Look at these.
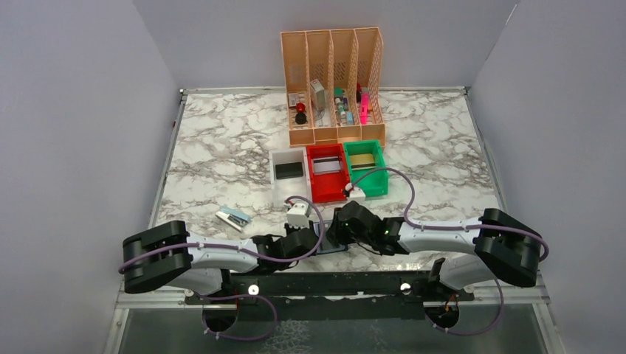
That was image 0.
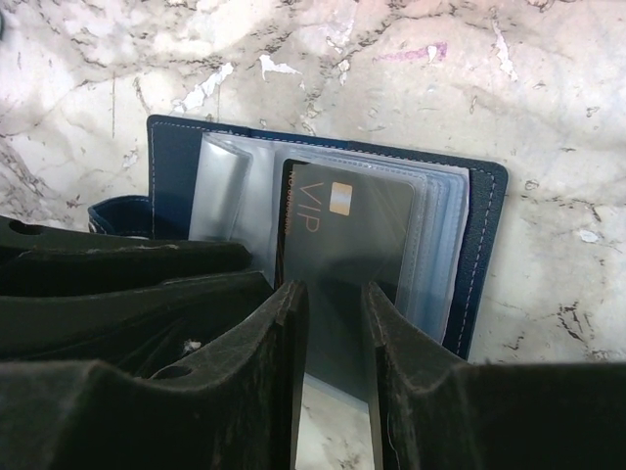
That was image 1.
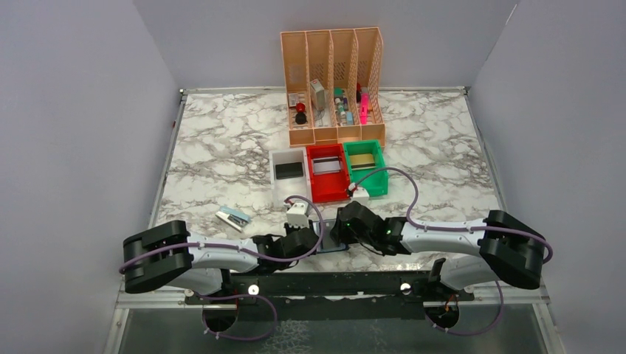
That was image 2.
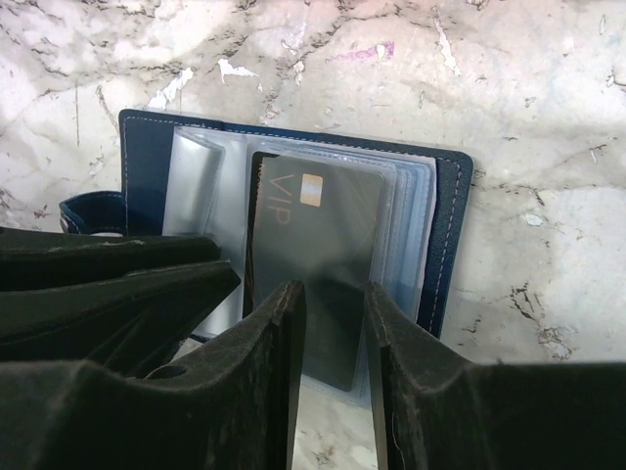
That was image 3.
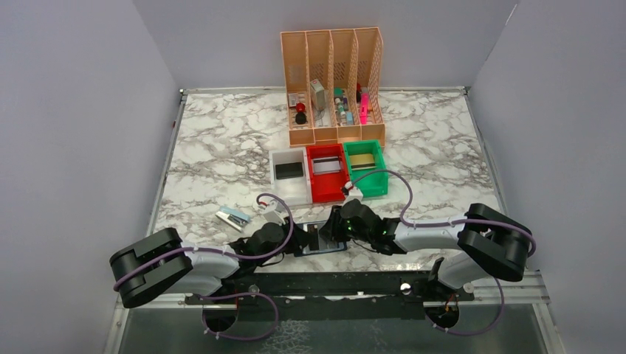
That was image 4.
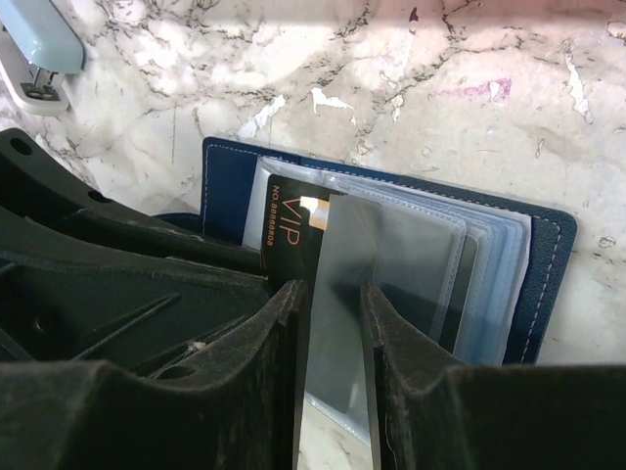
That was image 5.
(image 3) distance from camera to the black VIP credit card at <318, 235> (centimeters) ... 16.5
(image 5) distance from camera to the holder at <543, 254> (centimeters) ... 11.9
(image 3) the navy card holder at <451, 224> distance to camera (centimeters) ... 14.5
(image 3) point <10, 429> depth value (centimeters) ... 3.3
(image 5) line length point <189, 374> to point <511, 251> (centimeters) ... 9.6
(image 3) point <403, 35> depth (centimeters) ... 14.3
